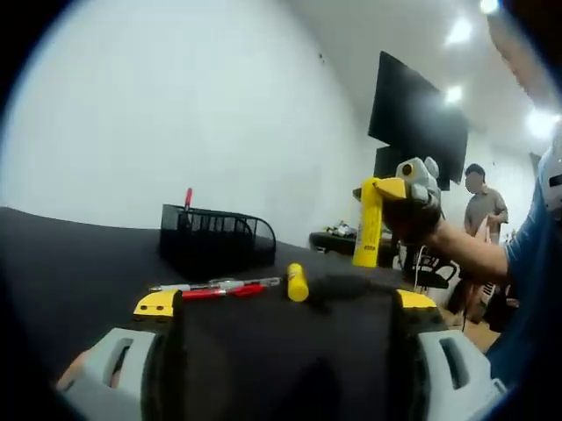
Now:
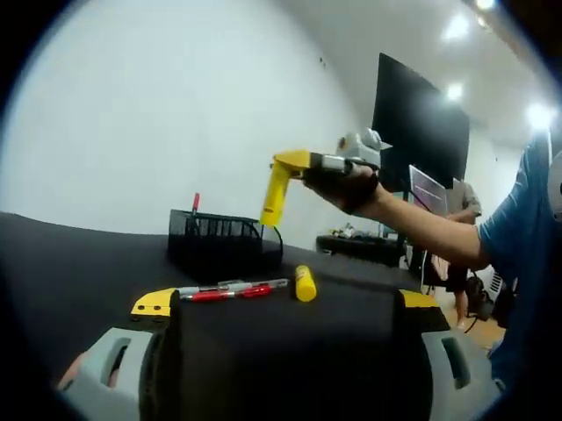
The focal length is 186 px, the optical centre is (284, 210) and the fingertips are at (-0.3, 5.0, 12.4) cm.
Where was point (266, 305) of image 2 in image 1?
[258, 304]
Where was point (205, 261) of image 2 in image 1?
[197, 258]
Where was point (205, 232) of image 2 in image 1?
[198, 228]
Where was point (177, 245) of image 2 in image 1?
[169, 240]
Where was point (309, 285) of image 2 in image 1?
[301, 285]
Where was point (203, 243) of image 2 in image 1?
[195, 238]
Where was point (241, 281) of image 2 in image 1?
[232, 279]
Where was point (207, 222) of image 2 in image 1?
[200, 217]
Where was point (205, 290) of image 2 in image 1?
[196, 288]
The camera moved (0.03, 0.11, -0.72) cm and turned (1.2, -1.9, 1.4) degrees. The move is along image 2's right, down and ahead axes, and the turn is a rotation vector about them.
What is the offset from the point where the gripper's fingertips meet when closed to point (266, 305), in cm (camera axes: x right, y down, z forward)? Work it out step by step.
In image 1: (258, 304)
Lens distortion: small
Corrected for the turn = (258, 304) rotated by (-1.2, 1.9, -1.4) degrees = (266, 309)
Disparity in y = 309 − 305 = 4 px, too small to triangulate
Depth ≈ 21.4 cm
Right of the camera ≈ -2.2 cm
Down from the camera ≈ 12.1 cm
Offset = (right, down, depth) − fingertips = (-2.2, 12.1, 21.4) − (-0.3, 5.0, 12.4) = (-1.9, 7.1, 9.0) cm
Between the fingers? no
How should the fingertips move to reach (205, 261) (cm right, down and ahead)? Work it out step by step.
In image 1: (197, 258)
Lens distortion: small
Corrected for the turn = (197, 258) rotated by (-1.2, 1.9, -1.4) degrees = (205, 263)
Disparity in y = 263 − 261 = 2 px, too small to triangulate
Depth ≈ 30.1 cm
Right of the camera ≈ -13.9 cm
Down from the camera ≈ 9.2 cm
Offset = (right, down, depth) − fingertips = (-13.9, 9.2, 30.1) − (-0.3, 5.0, 12.4) = (-13.6, 4.2, 17.7) cm
Between the fingers? no
